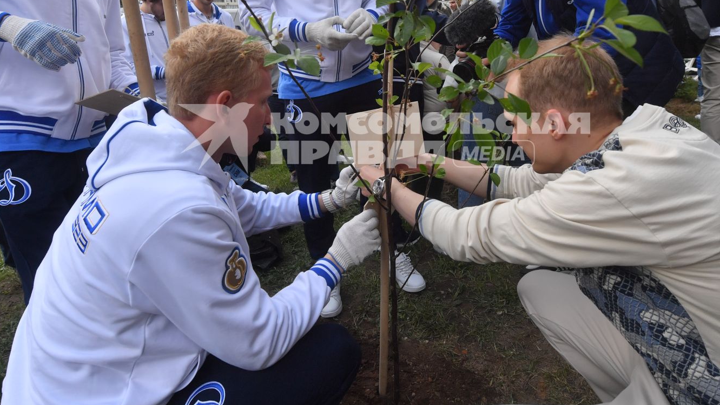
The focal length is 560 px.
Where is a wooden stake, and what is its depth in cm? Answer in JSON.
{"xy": [384, 300], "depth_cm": 144.8}
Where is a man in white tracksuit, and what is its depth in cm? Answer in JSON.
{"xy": [318, 9], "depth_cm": 196.1}
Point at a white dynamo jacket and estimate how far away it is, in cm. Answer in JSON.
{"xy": [144, 299], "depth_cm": 112.4}
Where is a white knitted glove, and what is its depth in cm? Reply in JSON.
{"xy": [41, 41], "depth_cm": 147.2}
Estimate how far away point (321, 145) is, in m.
2.029
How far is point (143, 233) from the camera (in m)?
1.080
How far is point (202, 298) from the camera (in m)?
1.106
